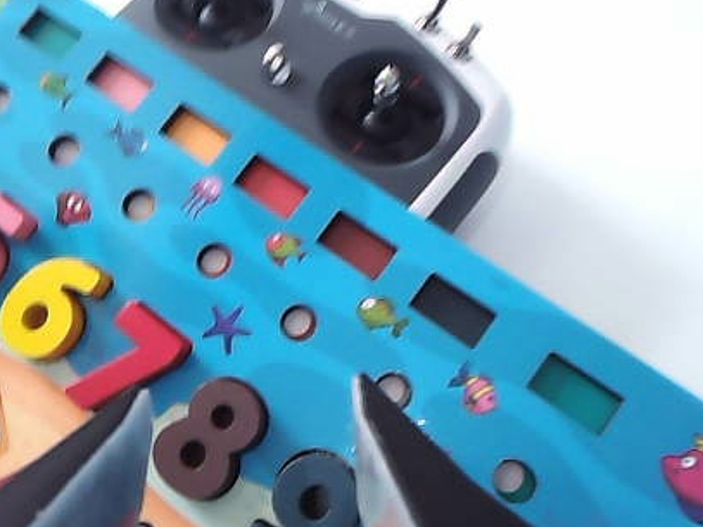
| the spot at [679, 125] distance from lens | 38.6 centimeters |
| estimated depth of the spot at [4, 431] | 26.5 centimeters |
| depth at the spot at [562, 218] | 35.8 centimeters |
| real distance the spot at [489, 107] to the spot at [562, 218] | 7.7 centimeters |
